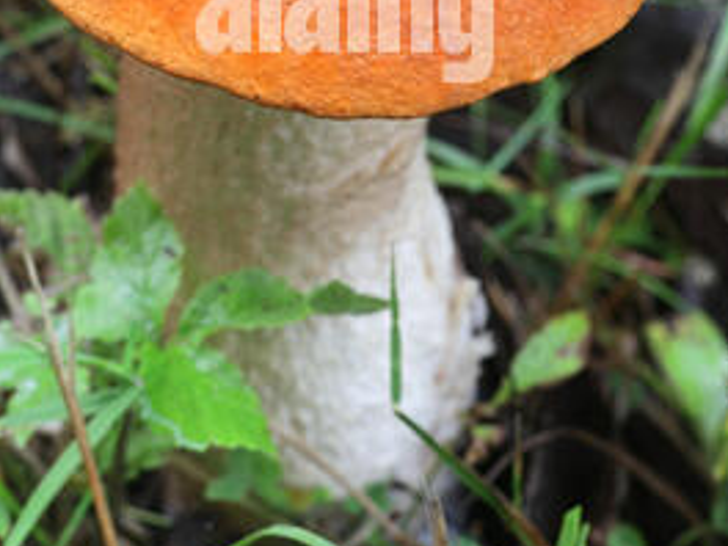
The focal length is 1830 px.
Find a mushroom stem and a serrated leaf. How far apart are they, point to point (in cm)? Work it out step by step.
Mushroom stem: pixel (312, 244), depth ≈ 26.8 cm
Serrated leaf: pixel (130, 271), depth ≈ 24.4 cm
Gap across the image ≈ 2.4 cm
Depth gap = 26.8 - 24.4 = 2.4 cm
Distance = √(gap across the image² + depth gap²) = √(2.4² + 2.4²) = 3.4 cm
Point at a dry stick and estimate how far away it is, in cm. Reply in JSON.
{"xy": [86, 459], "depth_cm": 23.3}
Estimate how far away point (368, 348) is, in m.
0.283
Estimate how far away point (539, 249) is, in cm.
33.8
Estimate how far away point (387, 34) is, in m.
0.213
